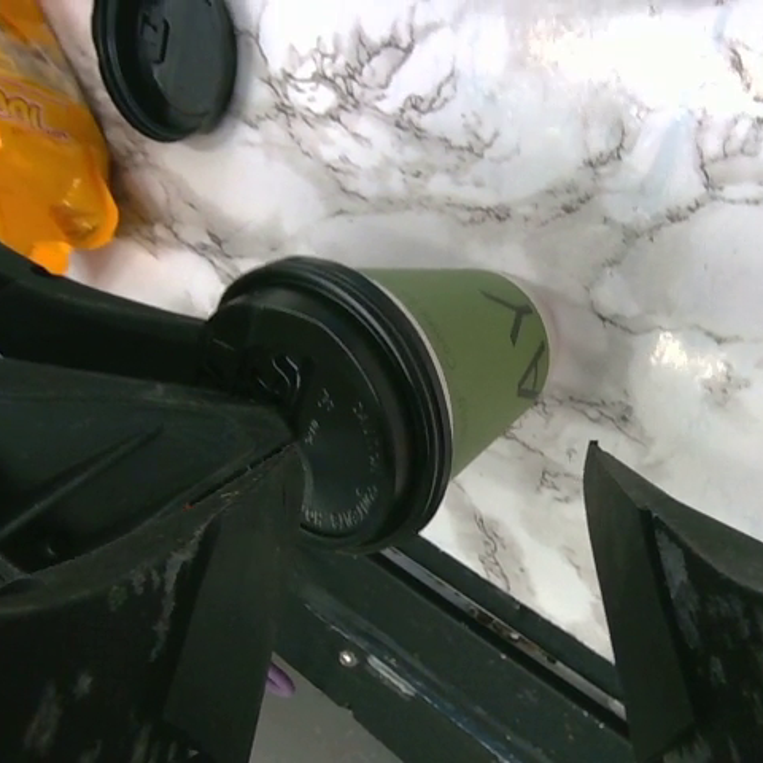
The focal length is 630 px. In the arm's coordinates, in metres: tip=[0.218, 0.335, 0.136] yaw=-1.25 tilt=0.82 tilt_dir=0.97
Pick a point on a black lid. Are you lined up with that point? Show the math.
Black lid: at (167, 51)
Where the gripper would land if lowered vertically: (616, 369)
Offset right in the image ≈ -0.247 m
Offset up in the image ≈ 0.148 m
Image right, in the arm's axes = (cos(yaw), sin(yaw)) = (cos(-1.25), sin(-1.25)) = (0.315, -0.949)
Image up, in the arm's axes = (-sin(yaw), cos(yaw)) = (0.949, 0.315)
Move = offset right × image right + offset up × image up = -0.247 × (0.315, -0.949) + 0.148 × (0.949, 0.315) = (0.063, 0.281) m
Target = tip + move = (0.218, 0.335) + (0.063, 0.281) = (0.281, 0.616) m
Length of the move = √(0.063² + 0.281²) = 0.288 m
Lined up (within 0.02 m)? 0.288 ≥ 0.02, so no
